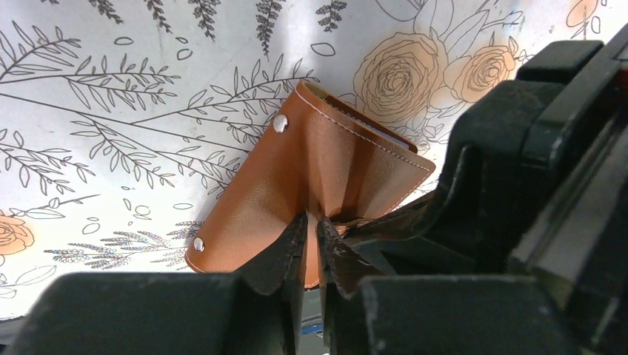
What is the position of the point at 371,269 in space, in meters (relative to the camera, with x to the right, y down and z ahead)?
(0.015, 0.023, 0.083)

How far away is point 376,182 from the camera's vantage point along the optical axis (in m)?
0.139

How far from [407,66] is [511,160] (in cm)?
8.5

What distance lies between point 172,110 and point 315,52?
5.4 cm

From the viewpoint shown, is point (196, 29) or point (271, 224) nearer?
point (196, 29)

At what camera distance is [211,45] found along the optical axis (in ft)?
0.332

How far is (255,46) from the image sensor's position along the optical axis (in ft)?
0.344

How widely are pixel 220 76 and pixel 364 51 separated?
0.172ft

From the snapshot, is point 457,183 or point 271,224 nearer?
point 457,183

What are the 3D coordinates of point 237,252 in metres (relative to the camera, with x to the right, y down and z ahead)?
(-0.037, 0.034, 0.150)

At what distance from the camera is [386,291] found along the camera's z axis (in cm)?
3.7

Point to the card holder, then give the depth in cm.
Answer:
(296, 159), 12.3 cm

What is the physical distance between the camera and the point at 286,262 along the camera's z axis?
0.295 ft

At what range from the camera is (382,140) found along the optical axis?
0.409ft

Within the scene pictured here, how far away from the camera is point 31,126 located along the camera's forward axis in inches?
4.06

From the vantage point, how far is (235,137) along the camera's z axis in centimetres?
12.6

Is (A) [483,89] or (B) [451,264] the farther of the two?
(A) [483,89]

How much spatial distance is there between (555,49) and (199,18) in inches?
3.74
